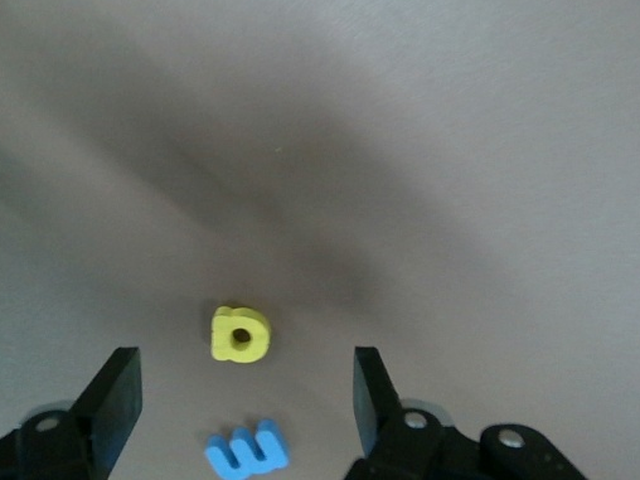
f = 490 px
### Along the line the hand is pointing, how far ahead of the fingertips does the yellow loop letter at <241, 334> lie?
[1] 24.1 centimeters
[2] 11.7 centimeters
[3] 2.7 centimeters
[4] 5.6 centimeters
[4]

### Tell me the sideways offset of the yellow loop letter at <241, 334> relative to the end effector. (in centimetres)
left by 0.6 centimeters

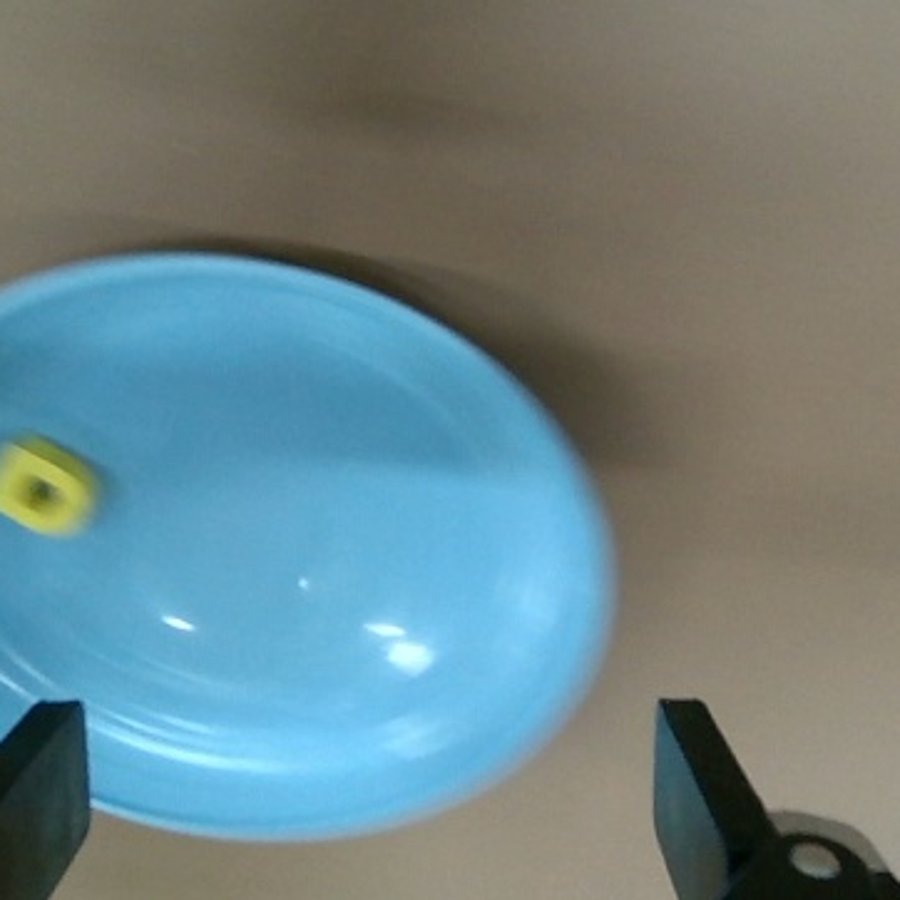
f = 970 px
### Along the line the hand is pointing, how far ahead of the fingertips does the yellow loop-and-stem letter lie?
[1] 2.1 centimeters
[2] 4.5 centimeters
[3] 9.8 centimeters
[3]

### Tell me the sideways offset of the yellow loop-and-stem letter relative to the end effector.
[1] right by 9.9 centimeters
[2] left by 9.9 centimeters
[2]

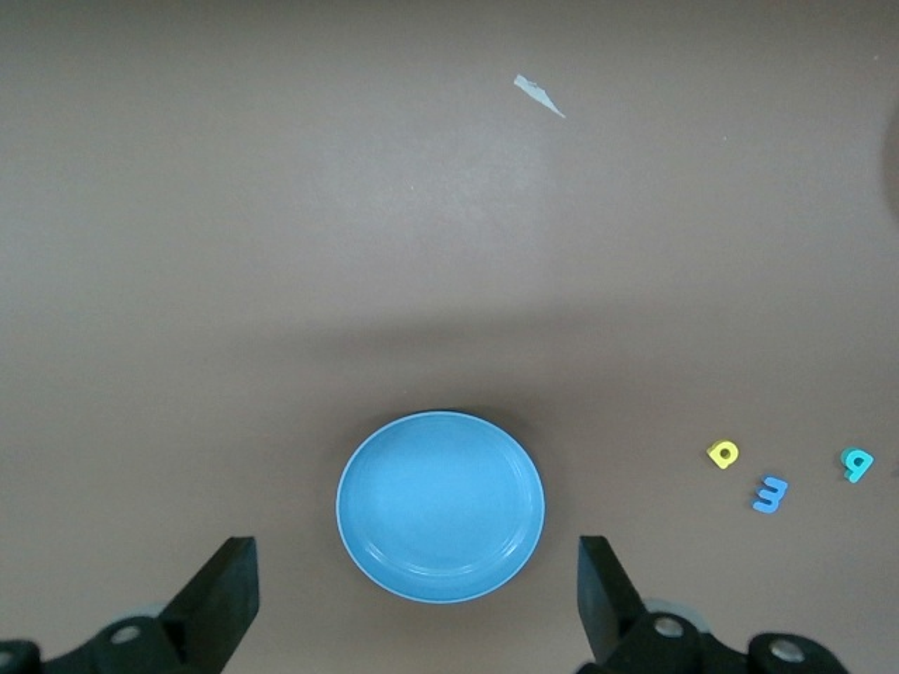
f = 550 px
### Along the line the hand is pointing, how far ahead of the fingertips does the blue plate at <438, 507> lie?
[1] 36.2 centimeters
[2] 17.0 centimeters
[1]

